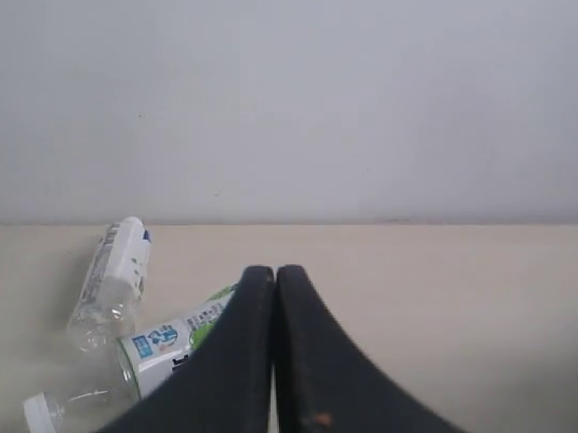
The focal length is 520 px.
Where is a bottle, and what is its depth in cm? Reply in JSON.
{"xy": [106, 311], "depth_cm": 50.9}
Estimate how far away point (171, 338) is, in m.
0.47
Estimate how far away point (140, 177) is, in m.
0.73
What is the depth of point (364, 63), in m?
0.63
